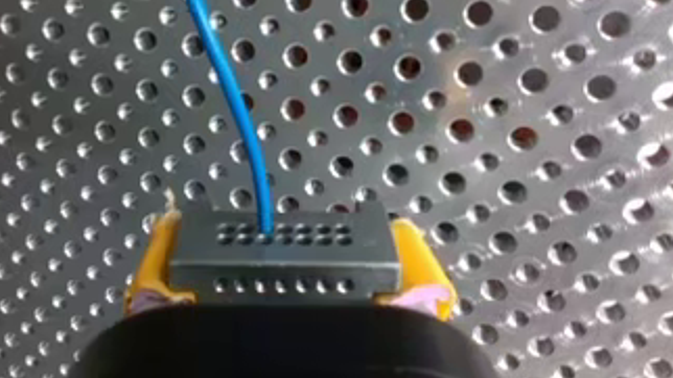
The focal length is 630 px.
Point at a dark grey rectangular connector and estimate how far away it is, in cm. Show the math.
Position in the image: (325, 260)
Edge pixels: (172, 254), (396, 254)
Size in the image = 396 − 172 = 224 px
Actual size ≈ 4.0 cm
Depth = focal length × actual size ÷ size in the image = 630 × 4.0 ÷ 224 = 11.2 cm
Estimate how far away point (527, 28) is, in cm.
20.2
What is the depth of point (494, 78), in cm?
21.1
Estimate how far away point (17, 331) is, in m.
0.317
